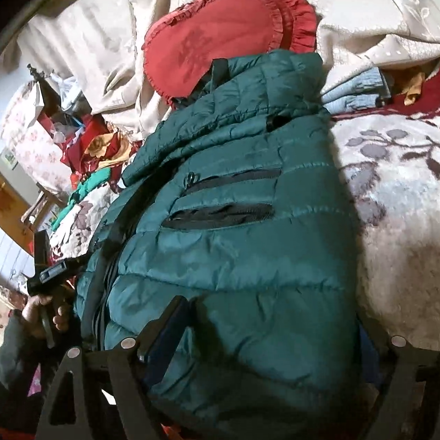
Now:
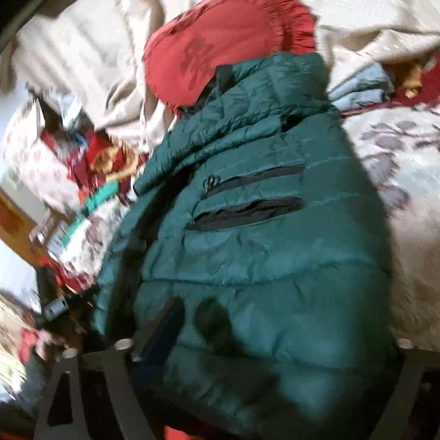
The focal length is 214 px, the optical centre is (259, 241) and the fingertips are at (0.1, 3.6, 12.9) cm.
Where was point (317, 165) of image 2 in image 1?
[293, 171]
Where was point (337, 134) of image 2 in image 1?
[319, 139]
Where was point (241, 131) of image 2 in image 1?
[227, 129]
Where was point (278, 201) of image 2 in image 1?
[250, 207]
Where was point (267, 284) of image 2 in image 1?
[230, 294]
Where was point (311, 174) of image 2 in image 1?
[286, 180]
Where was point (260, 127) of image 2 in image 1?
[245, 126]
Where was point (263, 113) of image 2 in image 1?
[250, 111]
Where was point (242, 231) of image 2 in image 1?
[211, 235]
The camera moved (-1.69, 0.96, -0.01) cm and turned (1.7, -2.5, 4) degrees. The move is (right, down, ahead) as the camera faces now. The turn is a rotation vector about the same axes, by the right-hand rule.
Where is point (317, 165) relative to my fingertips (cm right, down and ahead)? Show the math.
Match in image 1: (293, 171)
Lens distortion: too large to triangulate
Estimated depth ≈ 15.5 cm
Right of the camera ≈ 4.6 cm
Down from the camera ≈ -5.9 cm
Offset = (right, down, depth) − fingertips = (4.6, -5.9, 15.5) − (0.1, 3.6, 12.9) = (4.5, -9.5, 2.6) cm
Between the fingers? no
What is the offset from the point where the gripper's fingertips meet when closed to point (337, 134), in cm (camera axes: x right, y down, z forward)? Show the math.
Match in image 1: (319, 139)
Lens distortion: too large to triangulate
Estimated depth ≈ 18.2 cm
Right of the camera ≈ 7.7 cm
Down from the camera ≈ -10.5 cm
Offset = (right, down, depth) − fingertips = (7.7, -10.5, 18.2) − (0.1, 3.6, 12.9) = (7.6, -14.1, 5.3) cm
Between the fingers? no
